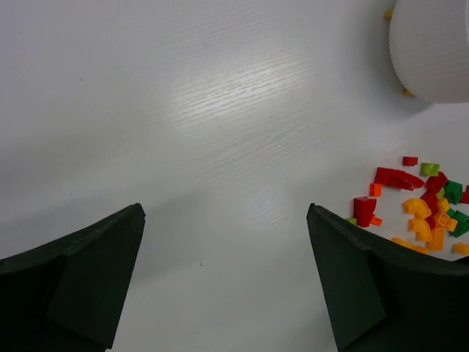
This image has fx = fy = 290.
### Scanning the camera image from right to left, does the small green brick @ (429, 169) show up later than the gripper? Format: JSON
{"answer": "no"}

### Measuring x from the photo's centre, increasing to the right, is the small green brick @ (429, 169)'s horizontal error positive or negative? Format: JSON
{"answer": "positive"}

